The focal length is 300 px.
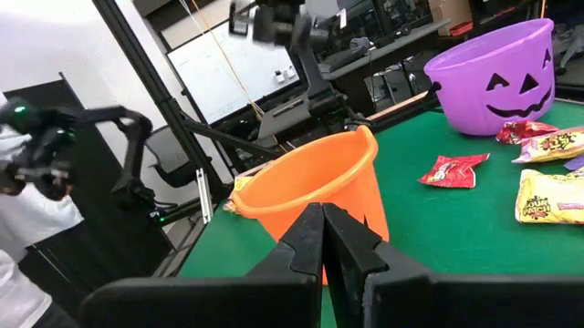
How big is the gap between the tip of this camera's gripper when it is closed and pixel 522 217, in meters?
0.281

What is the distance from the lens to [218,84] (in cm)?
320.1

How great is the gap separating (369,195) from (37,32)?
2863 millimetres

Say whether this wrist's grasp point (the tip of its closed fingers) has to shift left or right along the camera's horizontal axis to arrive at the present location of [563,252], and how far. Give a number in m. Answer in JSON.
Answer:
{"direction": "right", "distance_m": 0.218}

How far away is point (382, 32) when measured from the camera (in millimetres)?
1522

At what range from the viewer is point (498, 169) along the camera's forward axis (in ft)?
1.283

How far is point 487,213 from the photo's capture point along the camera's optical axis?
13.04 inches

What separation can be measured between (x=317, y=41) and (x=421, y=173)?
0.963 ft

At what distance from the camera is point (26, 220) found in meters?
1.558

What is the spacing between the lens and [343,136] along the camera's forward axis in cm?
37.4

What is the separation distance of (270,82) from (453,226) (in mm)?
3076

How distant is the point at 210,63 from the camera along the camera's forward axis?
312.1 cm

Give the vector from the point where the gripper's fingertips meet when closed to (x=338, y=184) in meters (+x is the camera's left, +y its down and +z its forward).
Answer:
(-0.025, -0.002, 0.145)

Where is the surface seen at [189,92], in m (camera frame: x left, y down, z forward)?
(1.167, -0.790, 3.221)

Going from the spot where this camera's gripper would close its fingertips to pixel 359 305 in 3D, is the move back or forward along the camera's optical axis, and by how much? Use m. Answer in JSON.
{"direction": "back", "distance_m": 0.044}

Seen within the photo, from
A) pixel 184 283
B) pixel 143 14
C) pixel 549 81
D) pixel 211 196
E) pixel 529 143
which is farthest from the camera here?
pixel 143 14

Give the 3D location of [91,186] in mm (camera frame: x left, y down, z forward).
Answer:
(1398, 145, 2008)

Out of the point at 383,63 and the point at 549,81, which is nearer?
the point at 549,81

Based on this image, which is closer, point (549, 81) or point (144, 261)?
point (549, 81)

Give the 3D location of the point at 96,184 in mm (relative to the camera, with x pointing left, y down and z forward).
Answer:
(1387, 134, 2038)

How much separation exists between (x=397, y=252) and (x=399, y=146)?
57.6 centimetres

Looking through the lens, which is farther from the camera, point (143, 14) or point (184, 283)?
point (143, 14)

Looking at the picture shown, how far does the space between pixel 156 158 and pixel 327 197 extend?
2.548 metres

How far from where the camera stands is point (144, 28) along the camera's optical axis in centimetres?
300.2

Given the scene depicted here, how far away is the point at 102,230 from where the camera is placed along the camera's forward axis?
77.95 inches

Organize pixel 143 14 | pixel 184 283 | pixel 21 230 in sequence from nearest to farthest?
pixel 184 283 → pixel 21 230 → pixel 143 14

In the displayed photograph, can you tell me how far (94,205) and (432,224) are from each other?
2.238 m
